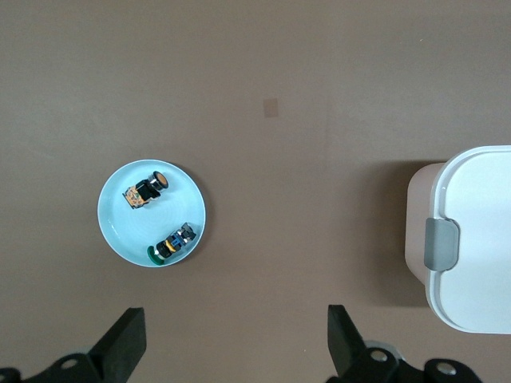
Is the similar green-capped switch near x=172, y=244 rightward of where the gripper currently is?
=> no
Test item: indicate whether the orange switch near x=146, y=191 is located left or right of the gripper.
=> Left, I think.
What is the projected distance from the fingertips to the large white lidded box near x=470, y=239 along the approach direction?
=> Still 205 mm.
Say the depth of the similar green-capped switch near x=172, y=244.
=> Its depth is about 506 mm.
Could you estimate how far the light blue plate near x=126, y=230 is from the fingertips of the gripper?
=> About 437 mm.
Relative to the TCP, is the large white lidded box near x=470, y=239 off to the right?
=> yes
Distance from the jaw tips to the orange switch near x=146, y=191 along the approach axis?
=> Roughly 344 mm.
Using the camera on the wrist, should the hand be nudged up or down to point right at the orange switch near x=146, y=191?
=> Direction: up.
